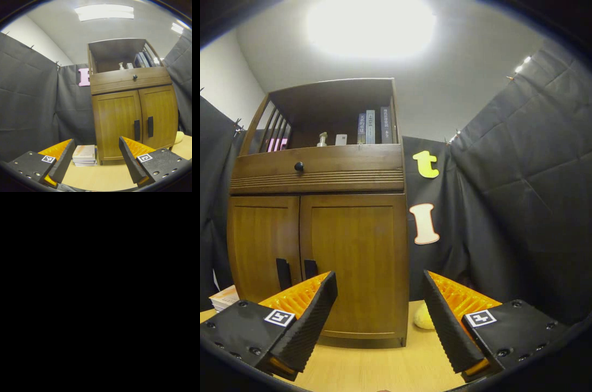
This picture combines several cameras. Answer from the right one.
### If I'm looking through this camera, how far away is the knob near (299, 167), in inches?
16.3 inches

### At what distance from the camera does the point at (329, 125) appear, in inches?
33.2 inches

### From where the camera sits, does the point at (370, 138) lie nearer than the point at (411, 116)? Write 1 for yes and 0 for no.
1

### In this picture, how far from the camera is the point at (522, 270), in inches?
25.5 inches

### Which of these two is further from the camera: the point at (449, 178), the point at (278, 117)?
the point at (449, 178)

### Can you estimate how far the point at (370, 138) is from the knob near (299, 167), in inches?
12.6 inches

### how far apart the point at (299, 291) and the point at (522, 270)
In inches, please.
38.5 inches

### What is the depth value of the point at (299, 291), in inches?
3.6 inches

